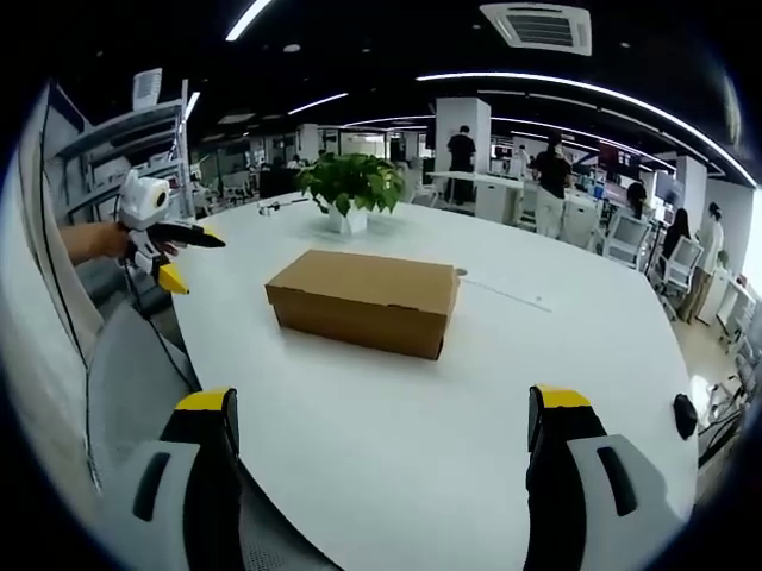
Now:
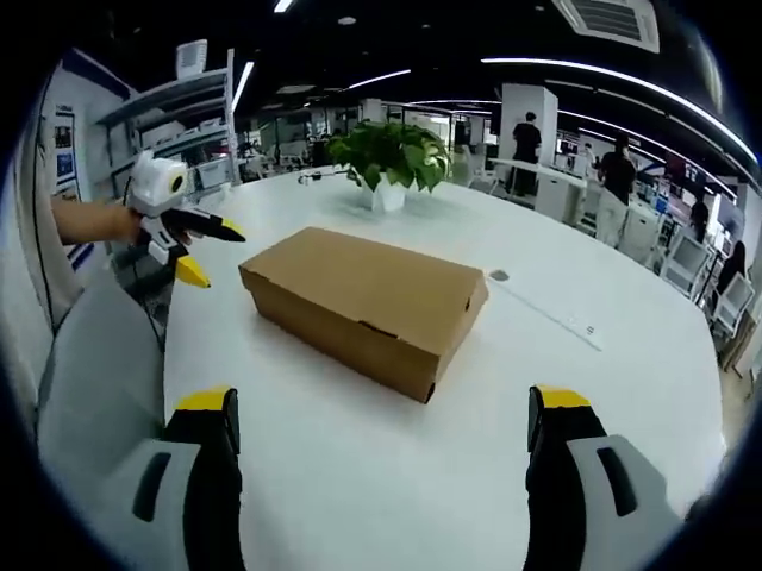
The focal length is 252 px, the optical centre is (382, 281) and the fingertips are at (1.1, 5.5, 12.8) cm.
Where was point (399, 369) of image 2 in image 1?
[412, 336]
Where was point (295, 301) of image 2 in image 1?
[321, 302]
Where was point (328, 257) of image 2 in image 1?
[340, 270]
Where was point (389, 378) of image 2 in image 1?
[404, 346]
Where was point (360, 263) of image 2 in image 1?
[367, 271]
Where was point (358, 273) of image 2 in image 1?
[370, 277]
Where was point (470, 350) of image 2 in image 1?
[454, 322]
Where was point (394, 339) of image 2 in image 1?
[415, 311]
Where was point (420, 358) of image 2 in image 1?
[431, 322]
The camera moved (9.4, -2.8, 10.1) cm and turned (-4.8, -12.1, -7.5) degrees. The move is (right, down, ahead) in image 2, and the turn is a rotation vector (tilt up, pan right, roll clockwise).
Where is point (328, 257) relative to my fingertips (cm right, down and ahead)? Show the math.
Same point in image 1: (340, 270)
Lens distortion: small
With the camera's turn undone = (340, 270) rotated by (4.8, 12.1, 7.5) degrees = (397, 247)
Parallax in x = 397 − 328 = 69 px
Pixels from centre = 397 − 382 = 15 px
Depth = (focal length × move right − pixels from centre × move ahead) / parallax = (252 × 9.4 − 15 × 10.1) / 69 = (2368.8 − 151.5) / 69 = 2217.3 / 69 = 32.1 cm
Right of the camera ≈ -7.1 cm
Down from the camera ≈ -3.1 cm
Offset = (right, down, depth) − fingertips = (-7.1, -3.1, 32.1) − (1.1, 5.5, 12.8) = (-8.2, -8.6, 19.3) cm
Would closing now pinch that exact spot? no
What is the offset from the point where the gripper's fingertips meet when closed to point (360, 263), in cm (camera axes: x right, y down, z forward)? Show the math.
Same point in image 1: (367, 271)
Lens distortion: small
With the camera's turn undone = (367, 271) rotated by (4.8, 12.1, 7.5) degrees = (423, 251)
Parallax in x = 423 − 360 = 63 px
Pixels from centre = 423 − 382 = 41 px
Depth = (focal length × move right − pixels from centre × move ahead) / parallax = (252 × 9.4 − 41 × 10.1) / 63 = (2368.8 − 414.1) / 63 = 1954.7 / 63 = 31.0 cm
Right of the camera = (x − centre x) × depth / focal length = (360 − 382) × 31.0 / 252 = -2.7 cm
Down from the camera = (y − centre y) × depth / focal length = (263 − 281) × 31.0 / 252 = -2.2 cm
Offset = (right, down, depth) − fingertips = (-2.7, -2.2, 31.0) − (1.1, 5.5, 12.8) = (-3.8, -7.7, 18.2) cm
Would closing now pinch that exact spot? no
